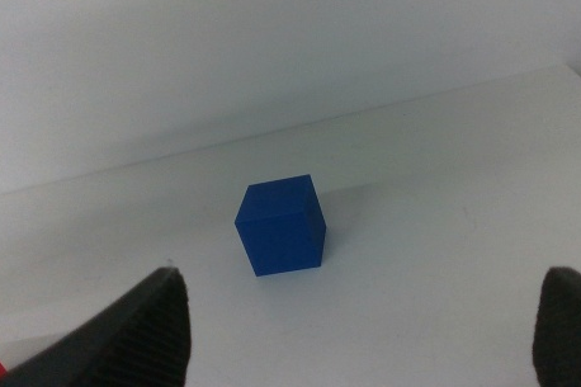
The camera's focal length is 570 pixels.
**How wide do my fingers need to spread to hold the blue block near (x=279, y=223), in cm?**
6.4

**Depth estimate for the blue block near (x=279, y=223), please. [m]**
0.399

